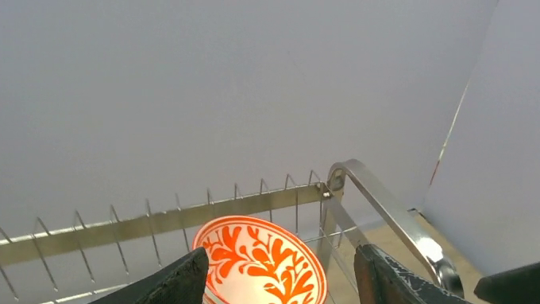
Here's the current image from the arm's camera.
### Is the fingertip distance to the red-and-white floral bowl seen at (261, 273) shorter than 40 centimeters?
Yep.

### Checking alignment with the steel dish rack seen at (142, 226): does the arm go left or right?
left

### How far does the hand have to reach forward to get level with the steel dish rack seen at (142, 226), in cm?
12.6

